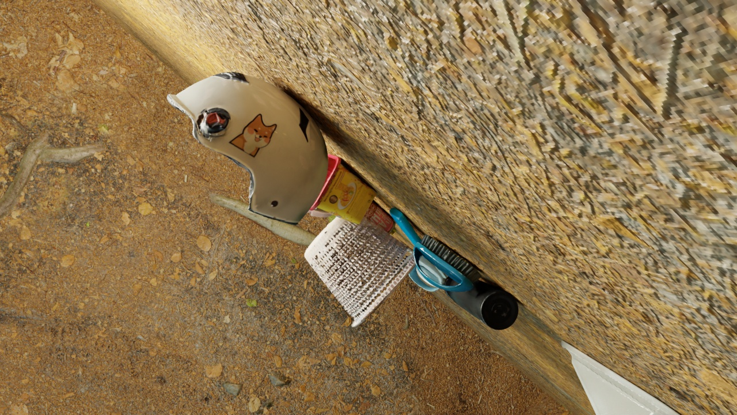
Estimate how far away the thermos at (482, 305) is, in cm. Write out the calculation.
Edge pixels: (447, 291), (502, 329)
True span parallel to the image plane: about 13.0 cm
Span in the image = sqrt((502 - 447)^2 + (329 - 291)^2) = 67 px
Focal length: about 530 px
Distance = focal length * true span / span in the image = 530 * 13.0 / 67 = 102.8 cm
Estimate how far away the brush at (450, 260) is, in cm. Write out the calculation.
Edge pixels: (420, 241), (477, 281)
True span parallel to the image plane: about 12.8 cm
Span in the image = sqrt((477 - 420)^2 + (281 - 241)^2) = 70 px
Distance = focal length * true span / span in the image = 530 * 12.8 / 70 = 96.9 cm
